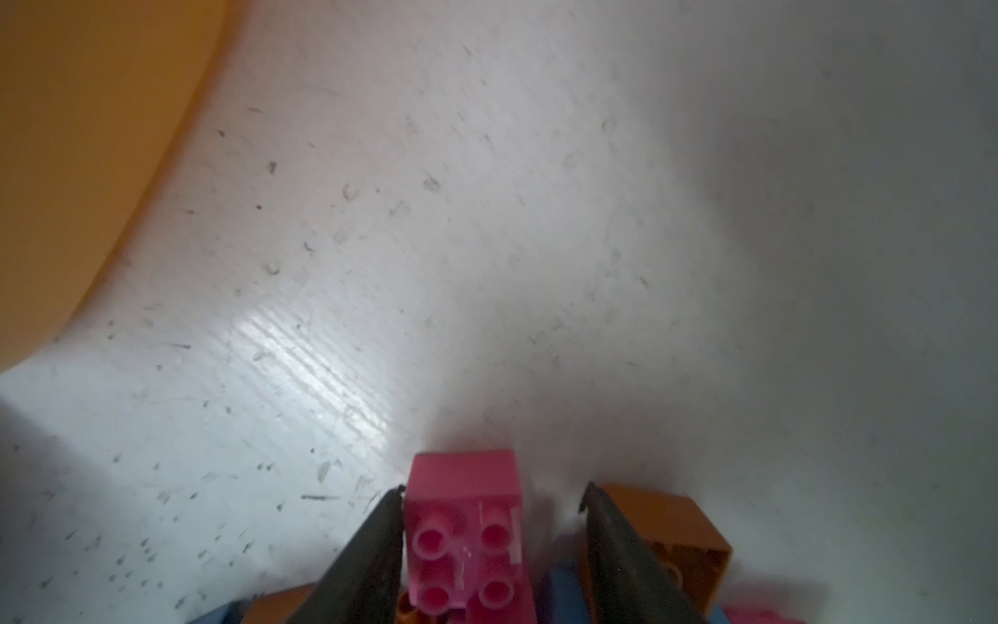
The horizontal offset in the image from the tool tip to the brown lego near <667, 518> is 5.0 centimeters right.
